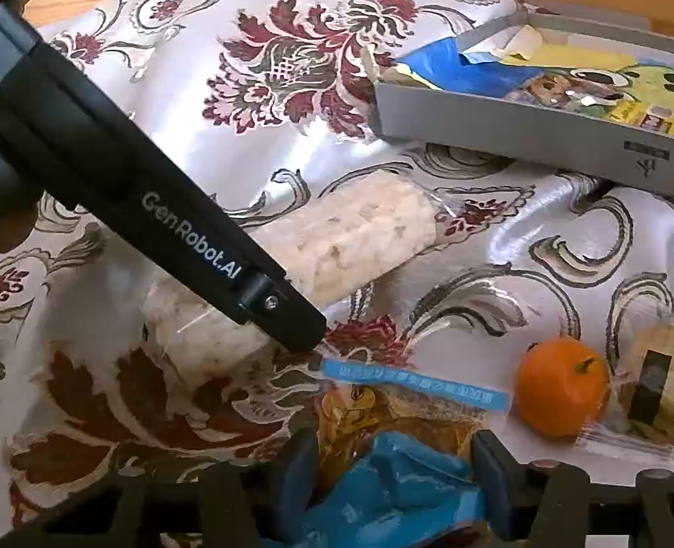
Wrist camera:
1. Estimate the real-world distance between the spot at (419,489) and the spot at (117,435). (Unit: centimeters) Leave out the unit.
10.2
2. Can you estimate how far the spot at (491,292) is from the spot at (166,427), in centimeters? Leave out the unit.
13.5
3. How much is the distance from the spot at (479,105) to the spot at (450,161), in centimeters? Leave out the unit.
5.2
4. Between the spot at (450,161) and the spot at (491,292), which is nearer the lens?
spot at (491,292)
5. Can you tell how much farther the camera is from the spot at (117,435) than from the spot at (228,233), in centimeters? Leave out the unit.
4.0
